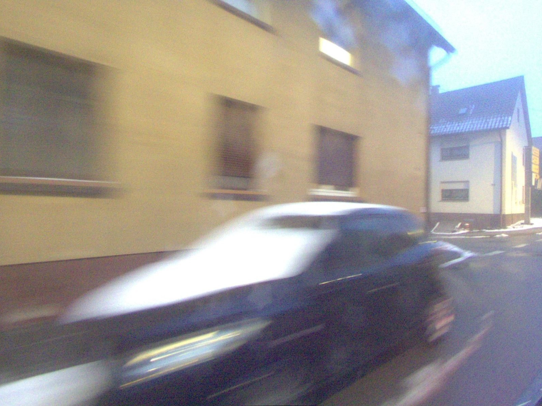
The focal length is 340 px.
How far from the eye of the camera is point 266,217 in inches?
131

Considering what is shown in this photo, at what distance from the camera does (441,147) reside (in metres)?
22.8

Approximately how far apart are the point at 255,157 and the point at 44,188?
10.6 feet

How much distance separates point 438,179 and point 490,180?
3.12 metres

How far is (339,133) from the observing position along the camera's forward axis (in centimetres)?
779

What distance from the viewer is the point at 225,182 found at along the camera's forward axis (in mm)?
5761

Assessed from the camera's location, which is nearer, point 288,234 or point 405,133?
point 288,234

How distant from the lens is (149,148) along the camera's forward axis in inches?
187

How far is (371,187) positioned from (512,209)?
1769 cm

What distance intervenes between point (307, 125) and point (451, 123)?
65.1 ft

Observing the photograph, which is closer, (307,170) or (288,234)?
(288,234)

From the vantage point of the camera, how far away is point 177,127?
4985 mm

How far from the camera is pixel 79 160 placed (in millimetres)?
4370

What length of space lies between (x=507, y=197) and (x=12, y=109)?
78.1ft

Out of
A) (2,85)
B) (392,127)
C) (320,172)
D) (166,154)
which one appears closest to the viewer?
(2,85)

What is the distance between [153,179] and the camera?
4.78 metres

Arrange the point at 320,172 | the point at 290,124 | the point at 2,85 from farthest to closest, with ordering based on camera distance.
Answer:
the point at 320,172, the point at 290,124, the point at 2,85

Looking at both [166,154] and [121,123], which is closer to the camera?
[121,123]

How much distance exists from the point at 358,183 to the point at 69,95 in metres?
6.18

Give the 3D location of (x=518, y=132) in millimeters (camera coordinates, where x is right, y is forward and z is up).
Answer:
(16779, 22078, 4594)

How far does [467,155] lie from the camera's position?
2166 centimetres

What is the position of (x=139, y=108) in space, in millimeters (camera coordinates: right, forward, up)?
(-1779, 4618, 1228)

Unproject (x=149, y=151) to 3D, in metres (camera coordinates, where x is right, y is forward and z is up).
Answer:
(-1.68, 4.74, 0.69)
